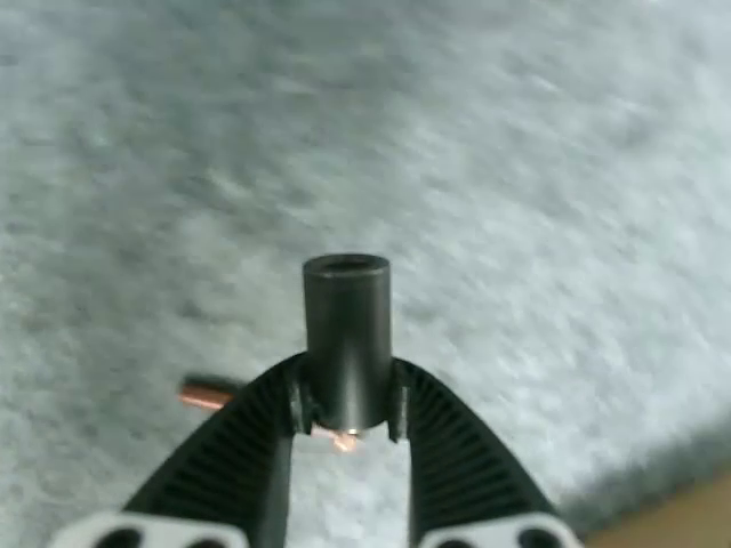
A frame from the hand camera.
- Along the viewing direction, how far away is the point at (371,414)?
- 116 mm from the camera.
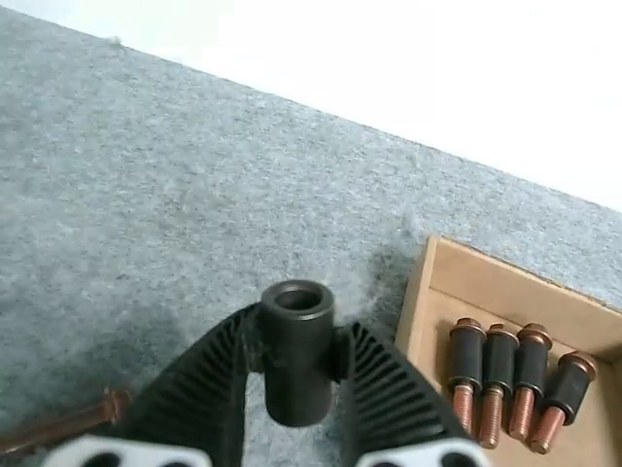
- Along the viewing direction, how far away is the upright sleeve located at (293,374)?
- 117 mm from the camera.
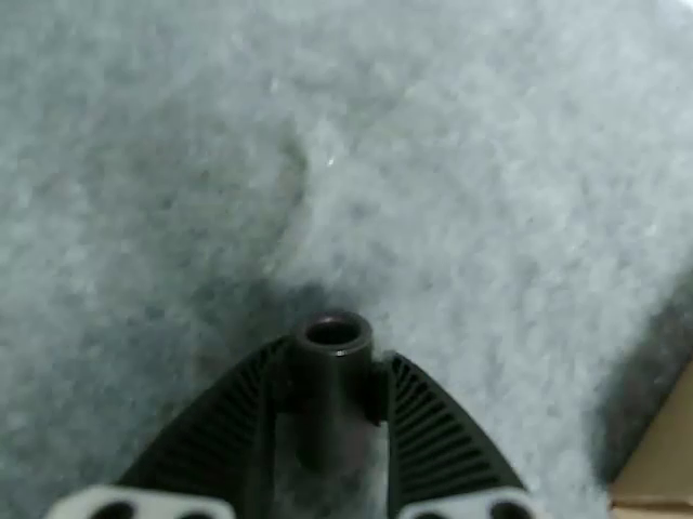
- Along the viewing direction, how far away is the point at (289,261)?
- 176 mm from the camera.
